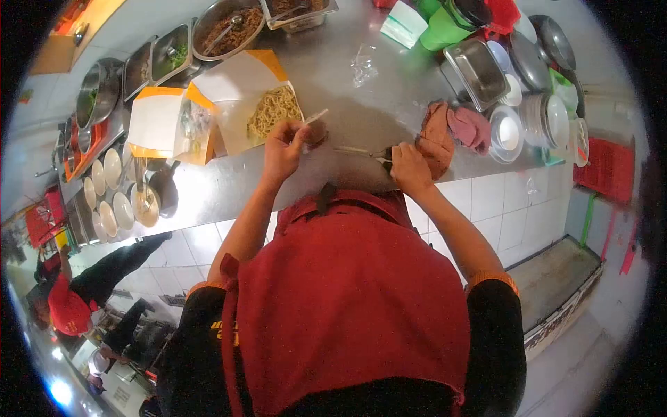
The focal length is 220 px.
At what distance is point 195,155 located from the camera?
512 mm

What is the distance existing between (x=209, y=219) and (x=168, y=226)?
206 mm

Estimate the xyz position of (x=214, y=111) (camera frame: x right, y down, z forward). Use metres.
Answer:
(-0.275, -0.235, 0.422)

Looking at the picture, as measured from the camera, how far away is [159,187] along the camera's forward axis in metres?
0.553

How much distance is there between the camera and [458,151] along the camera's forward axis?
49.6 centimetres

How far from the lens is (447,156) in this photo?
49.0 cm

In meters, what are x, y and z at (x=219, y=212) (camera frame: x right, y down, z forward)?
(-0.327, 0.008, 0.579)

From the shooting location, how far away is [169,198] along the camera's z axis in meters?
0.576

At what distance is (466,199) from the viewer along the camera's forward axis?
1451mm

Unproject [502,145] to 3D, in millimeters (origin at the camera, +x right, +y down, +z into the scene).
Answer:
(468, -173, 417)

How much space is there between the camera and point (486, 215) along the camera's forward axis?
4.835ft

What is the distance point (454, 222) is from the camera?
379 mm

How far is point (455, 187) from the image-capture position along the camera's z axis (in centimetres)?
146.0
